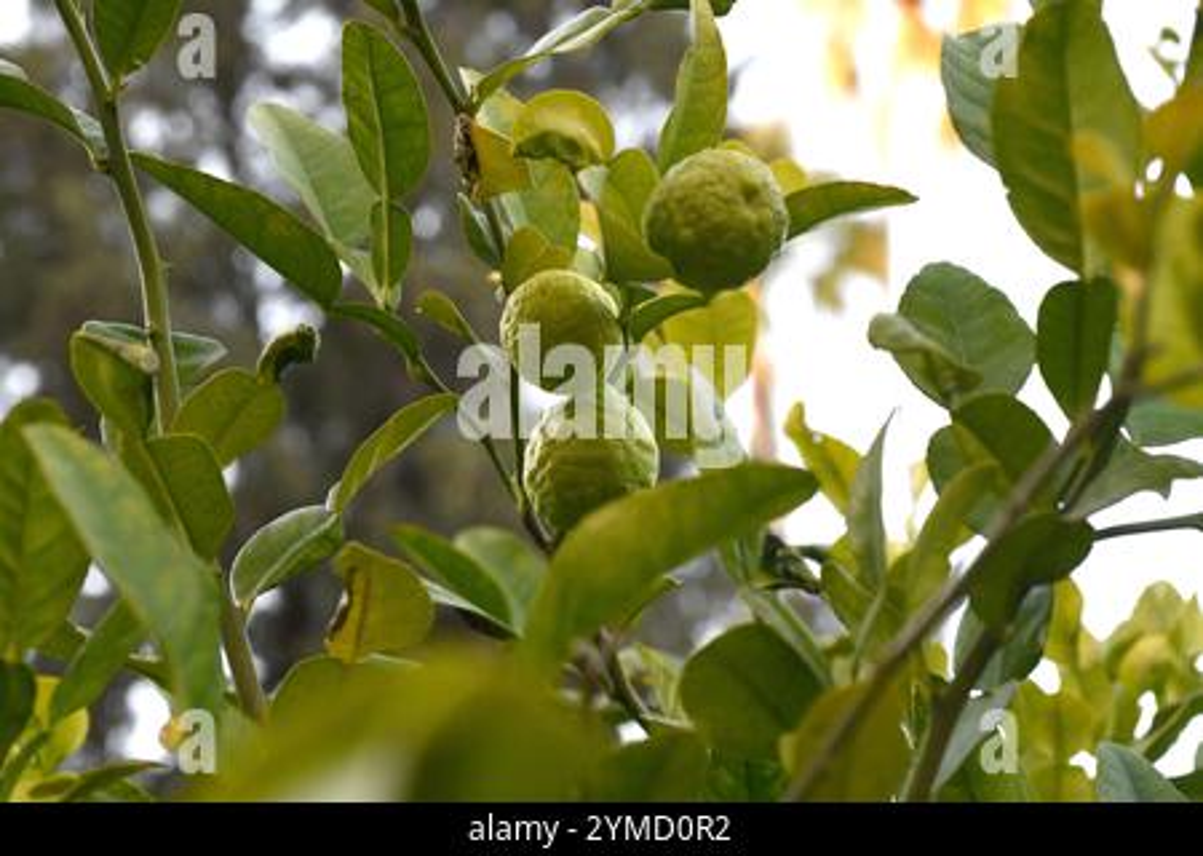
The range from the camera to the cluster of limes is 115.3 centimetres.
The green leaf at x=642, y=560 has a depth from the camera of 91.2 centimetres.
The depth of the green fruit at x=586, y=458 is 112.2 centimetres.
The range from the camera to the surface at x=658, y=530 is 91.9 centimetres.
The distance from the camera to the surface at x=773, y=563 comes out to 122.5 centimetres.
